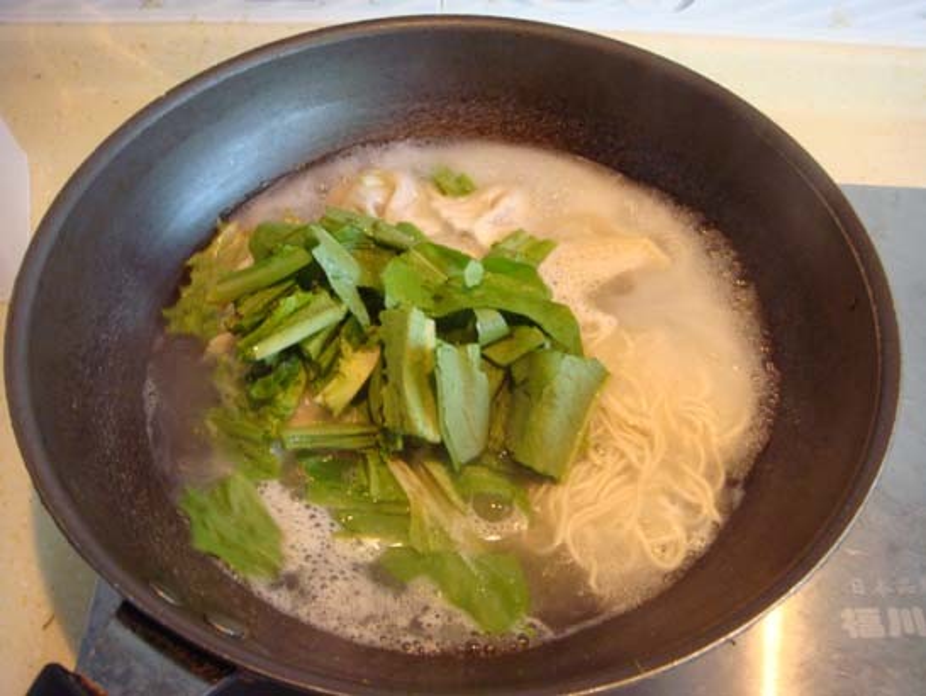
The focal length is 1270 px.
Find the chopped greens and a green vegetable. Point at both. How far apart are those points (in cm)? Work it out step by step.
Chopped greens: pixel (385, 392), depth ~ 40.7 cm
Green vegetable: pixel (468, 583), depth ~ 40.1 cm
Gap across the image ~ 6.6 cm
Depth gap = 40.7 - 40.1 = 0.6 cm
Distance = sqrt(gap across the image**2 + depth gap**2) = sqrt(6.6**2 + 0.6**2) = 6.6 cm
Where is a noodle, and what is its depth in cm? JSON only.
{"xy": [641, 472], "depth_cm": 43.5}
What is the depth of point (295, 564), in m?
0.409
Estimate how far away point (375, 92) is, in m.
0.490
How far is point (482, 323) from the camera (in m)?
0.414
